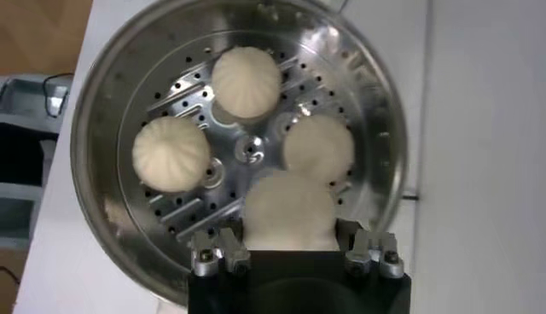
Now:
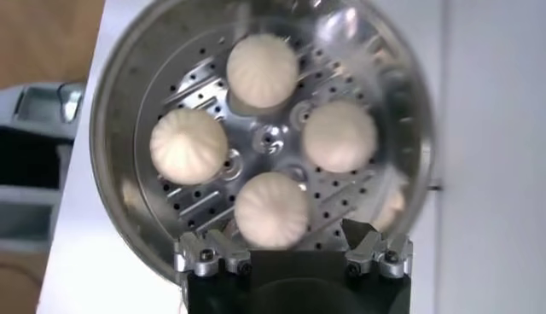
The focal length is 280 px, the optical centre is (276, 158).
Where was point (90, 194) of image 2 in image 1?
[72, 195]
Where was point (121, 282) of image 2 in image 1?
[101, 283]
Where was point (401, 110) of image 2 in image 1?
[380, 125]
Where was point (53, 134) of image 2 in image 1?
[37, 128]
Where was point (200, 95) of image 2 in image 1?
[185, 104]
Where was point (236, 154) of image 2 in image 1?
[219, 162]
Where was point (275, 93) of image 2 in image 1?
[258, 104]
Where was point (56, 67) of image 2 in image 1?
[42, 59]
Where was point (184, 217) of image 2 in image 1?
[165, 223]
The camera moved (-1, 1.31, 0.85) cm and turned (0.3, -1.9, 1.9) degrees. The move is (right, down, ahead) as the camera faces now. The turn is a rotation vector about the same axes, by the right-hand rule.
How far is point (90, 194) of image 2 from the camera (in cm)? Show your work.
Same point in image 1: (72, 195)
Lens distortion: small
Without the rotation = (72, 195) rotated by (-0.3, 1.9, -1.9) degrees = (87, 202)
Disparity in y = 202 - 194 = 8 px, too small to triangulate
Depth by eye ≈ 42.6 cm
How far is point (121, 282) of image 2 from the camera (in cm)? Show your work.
Same point in image 1: (101, 283)
Lens distortion: small
Without the rotation = (101, 283) rotated by (-0.3, 1.9, -1.9) degrees = (117, 288)
Disparity in y = 288 - 282 = 6 px, too small to triangulate
Depth by eye ≈ 41.2 cm
